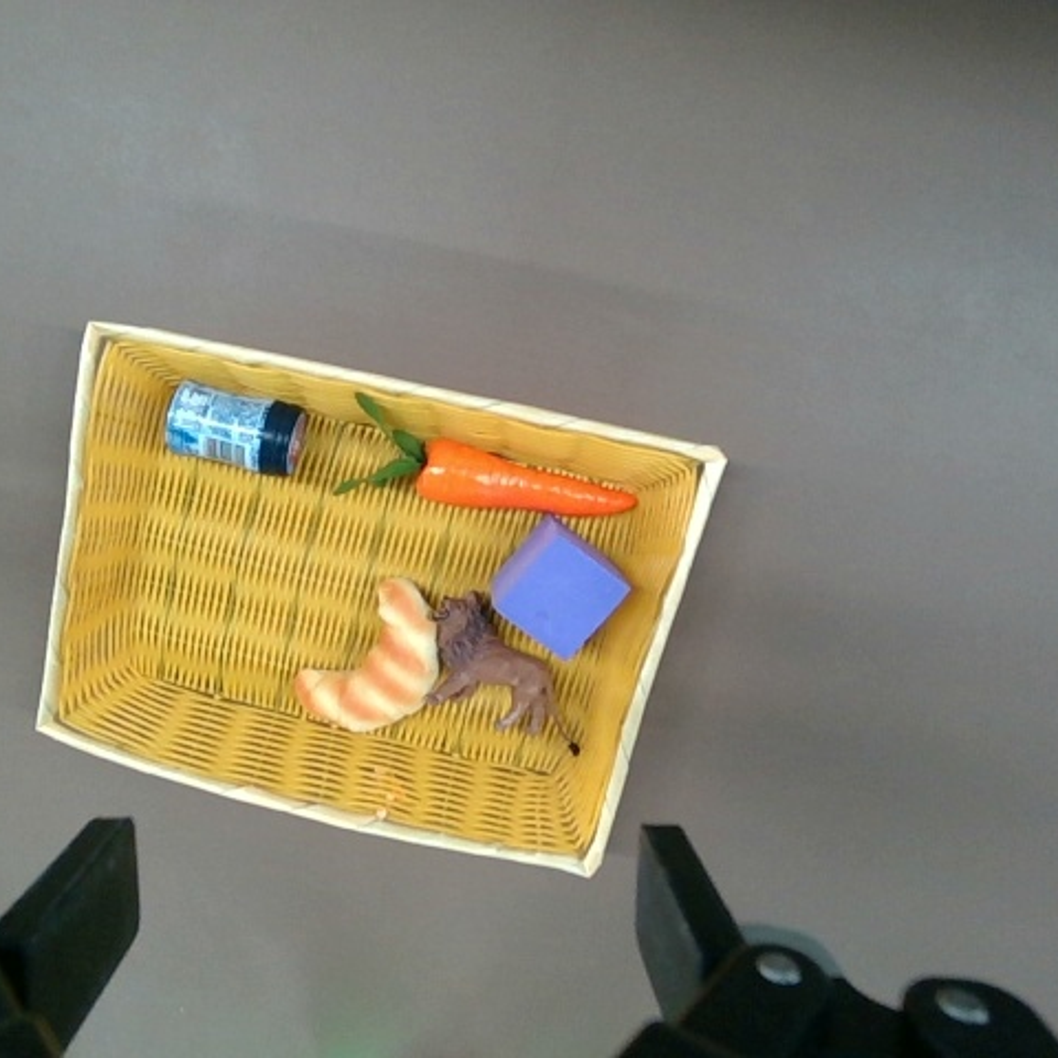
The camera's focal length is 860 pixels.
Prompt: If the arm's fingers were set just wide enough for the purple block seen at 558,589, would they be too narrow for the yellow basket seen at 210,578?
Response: yes

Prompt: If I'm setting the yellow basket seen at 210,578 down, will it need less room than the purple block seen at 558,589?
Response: no

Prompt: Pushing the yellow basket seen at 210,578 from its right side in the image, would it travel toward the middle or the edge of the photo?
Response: the edge

